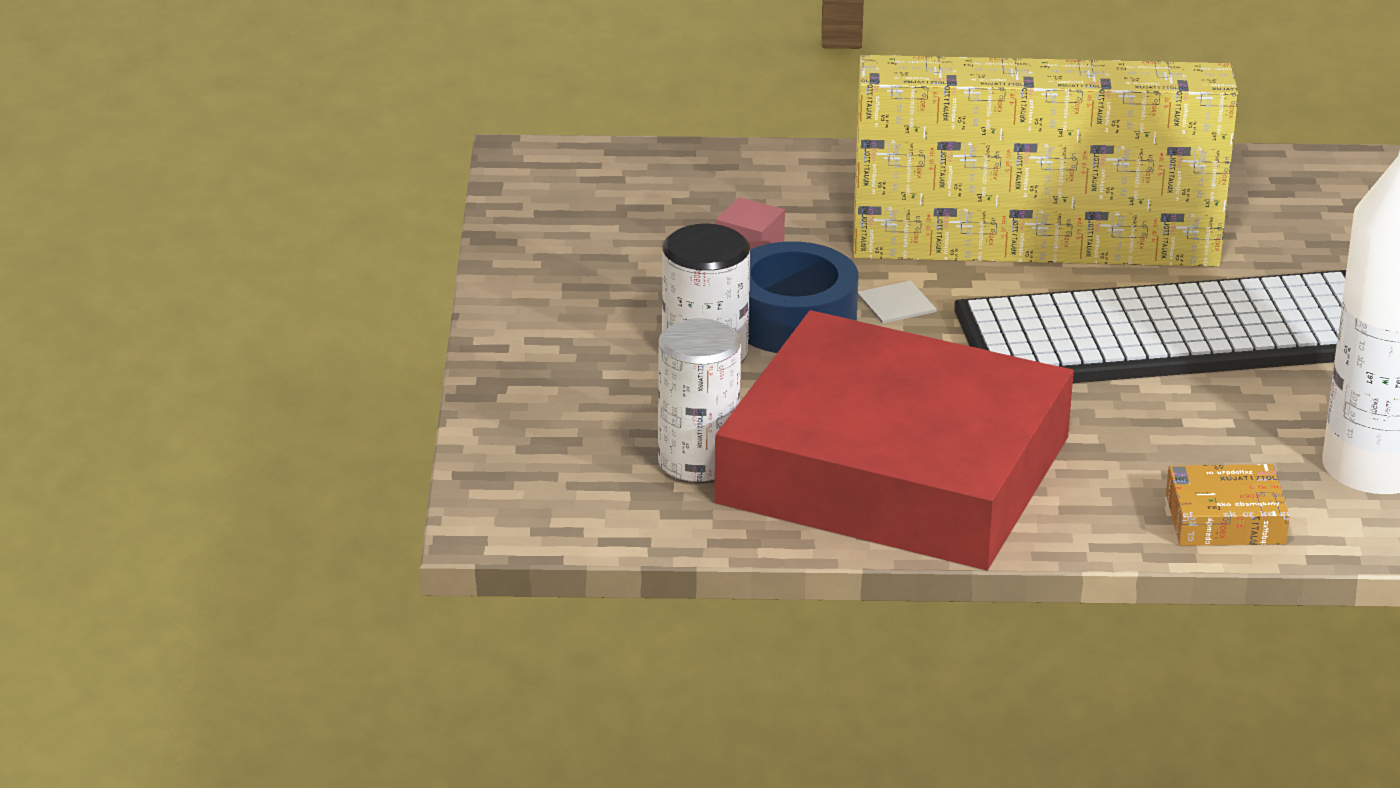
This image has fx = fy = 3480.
Prompt: Along the viewing direction, how far away is the tile @ (896,301), in metres? No need to be exact. Digits only.
Response: 3.1

Prompt: Determine whether the box @ (894,438) is narrower than 0.6 m. (yes/no)
Response: yes

Prompt: Give me the range from the camera to the box @ (894,438). Measure in metres. No need to be exact. Digits only.
Response: 2.8

